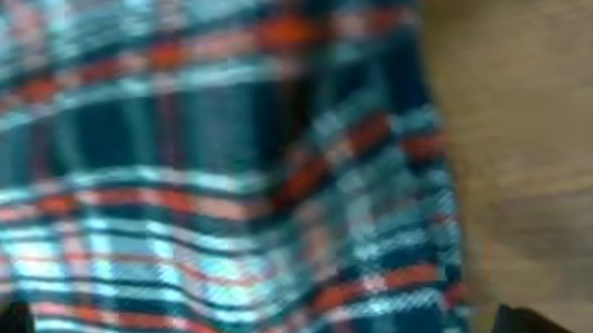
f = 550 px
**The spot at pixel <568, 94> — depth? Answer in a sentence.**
It's about 12.1cm away.

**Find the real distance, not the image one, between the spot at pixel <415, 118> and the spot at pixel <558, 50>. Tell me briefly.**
Estimated: 3.4cm.

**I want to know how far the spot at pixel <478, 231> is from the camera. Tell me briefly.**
About 13.8cm from the camera.

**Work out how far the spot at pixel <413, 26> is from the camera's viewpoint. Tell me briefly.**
Estimated at 12.7cm.

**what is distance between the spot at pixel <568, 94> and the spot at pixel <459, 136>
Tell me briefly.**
Just about 2.5cm.

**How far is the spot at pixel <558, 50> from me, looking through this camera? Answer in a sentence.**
That's 11.8cm.

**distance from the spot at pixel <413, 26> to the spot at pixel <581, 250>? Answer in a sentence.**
That's roughly 6.5cm.

